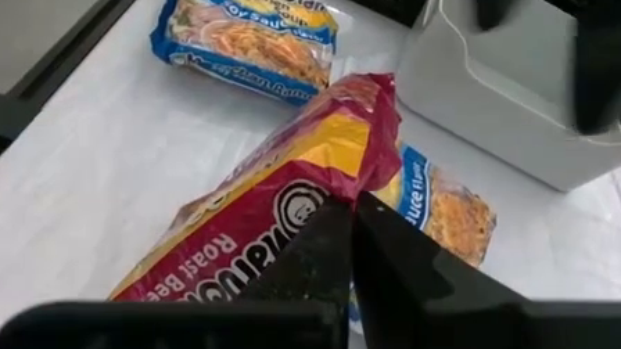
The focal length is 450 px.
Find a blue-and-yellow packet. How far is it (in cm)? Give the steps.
Pixel: (241, 28)
Edges: (165, 2), (332, 58)
Span in pixels = sqrt((332 - 165)^2 + (58 - 2)^2) = 176 px
Physical span ≈ 11.6 cm
Depth = focal length * physical span / span in pixels = 450 * 11.6 / 176 = 29.7 cm
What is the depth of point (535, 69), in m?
0.425
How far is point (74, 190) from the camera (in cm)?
21.8
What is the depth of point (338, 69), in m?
0.361
